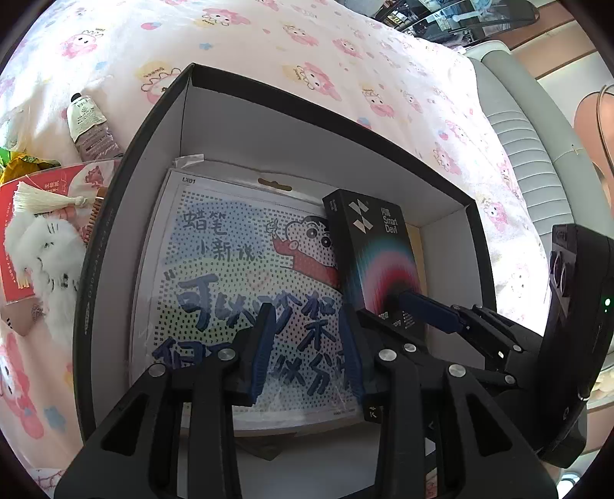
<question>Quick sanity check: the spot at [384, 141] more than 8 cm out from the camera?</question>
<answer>Yes</answer>
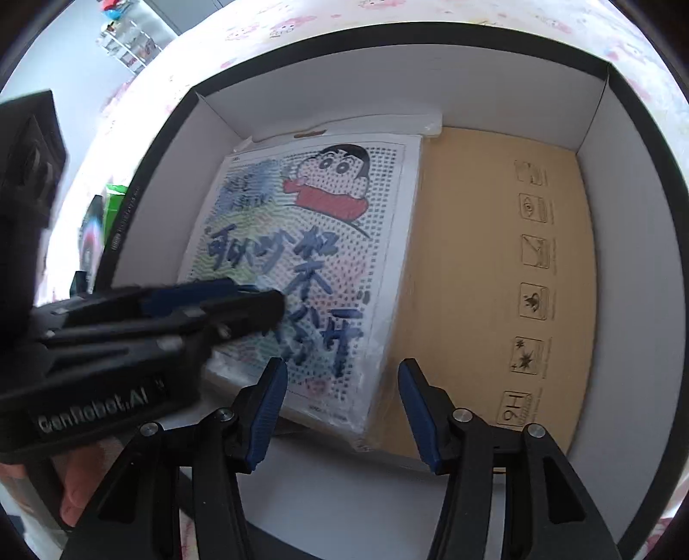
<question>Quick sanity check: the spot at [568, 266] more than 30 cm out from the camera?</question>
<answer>No</answer>
